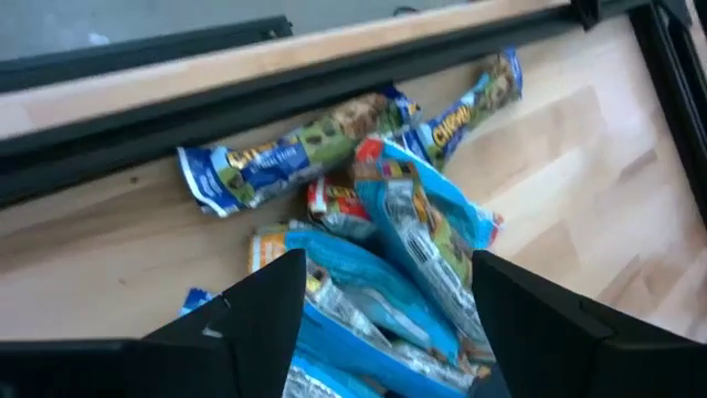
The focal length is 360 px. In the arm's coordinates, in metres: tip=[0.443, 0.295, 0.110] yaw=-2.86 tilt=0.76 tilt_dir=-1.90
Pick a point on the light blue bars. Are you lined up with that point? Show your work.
Light blue bars: pixel (409, 239)
Going straight down, the gripper lands at: (319, 273)
Offset right in the image ≈ 0.033 m
Offset up in the image ≈ 0.014 m
Image right, in the arm's axes = (cos(yaw), sin(yaw)) = (cos(-2.86), sin(-2.86)) = (-0.961, -0.278)
Image up, in the arm's axes = (-sin(yaw), cos(yaw)) = (0.278, -0.961)
Move = offset right × image right + offset up × image up = 0.033 × (-0.961, -0.278) + 0.014 × (0.278, -0.961) = (-0.028, -0.023) m
New position = tip + move = (0.443, 0.295) + (-0.028, -0.023) = (0.415, 0.272) m
Distance to move = √((-0.028)² + (-0.023)²) = 0.036 m
Lined up (within 0.02 m)? 0.036 ≥ 0.02, so no
